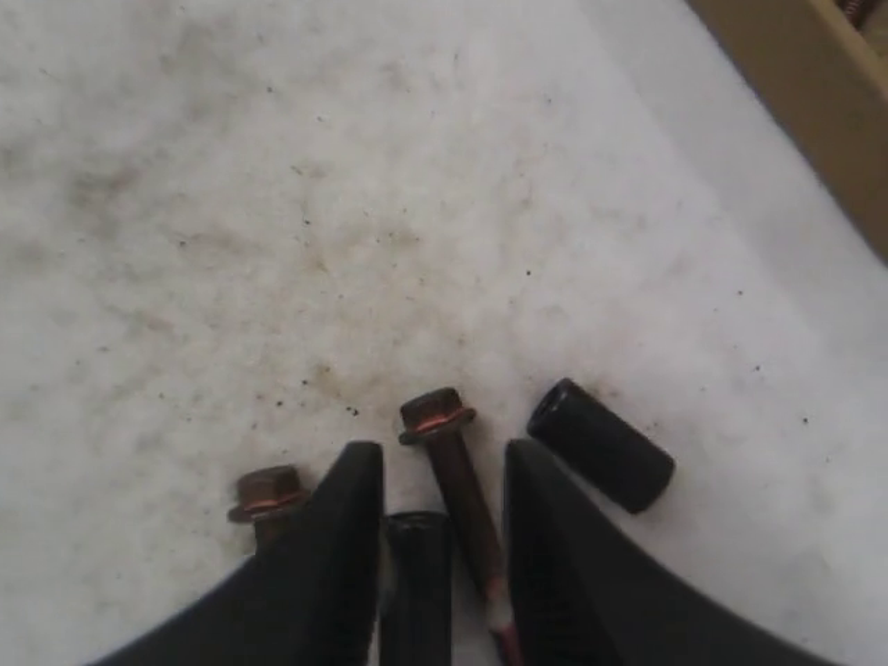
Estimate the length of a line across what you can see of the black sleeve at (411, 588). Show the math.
Real size ≈ 1.5 cm
Edge pixels: (387, 588), (451, 588)
Size in pixels = 451 - 387 = 64 px
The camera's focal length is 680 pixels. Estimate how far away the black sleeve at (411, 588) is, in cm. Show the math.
Distance = focal length * real size / size in pixels = 680 * 1.5 / 64 = 15.9 cm
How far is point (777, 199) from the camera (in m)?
0.19
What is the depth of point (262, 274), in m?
0.18
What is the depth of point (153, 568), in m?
0.17
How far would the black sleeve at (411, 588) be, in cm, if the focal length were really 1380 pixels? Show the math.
Distance = focal length * real size / size in pixels = 1380 * 1.5 / 64 = 32.3 cm
